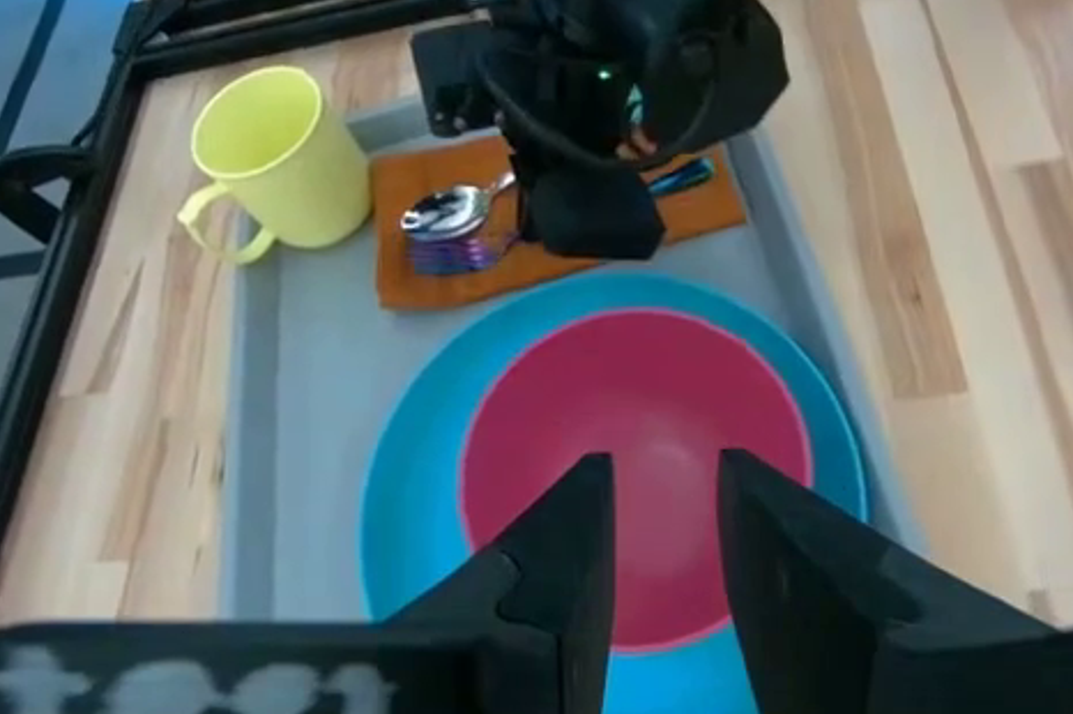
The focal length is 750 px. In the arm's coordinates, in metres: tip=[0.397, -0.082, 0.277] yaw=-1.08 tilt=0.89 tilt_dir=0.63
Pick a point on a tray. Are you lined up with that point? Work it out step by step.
Tray: pixel (330, 355)
Going straight down, the gripper lands at: (733, 695)
Offset right in the picture ≈ -0.235 m
Offset up in the picture ≈ 0.201 m
Picture right, in the arm's axes = (cos(yaw), sin(yaw)) = (cos(-1.08), sin(-1.08)) = (0.471, -0.882)
Picture up, in the arm's axes = (-sin(yaw), cos(yaw)) = (0.882, 0.471)
Move = offset right × picture right + offset up × picture up = -0.235 × (0.471, -0.882) + 0.201 × (0.882, 0.471) = (0.067, 0.302) m
New position = tip + move = (0.397, -0.082) + (0.067, 0.302) = (0.464, 0.220) m
Length of the move = √(0.067² + 0.302²) = 0.309 m
Lined up (within 0.02 m)? 0.309 ≥ 0.02, so no
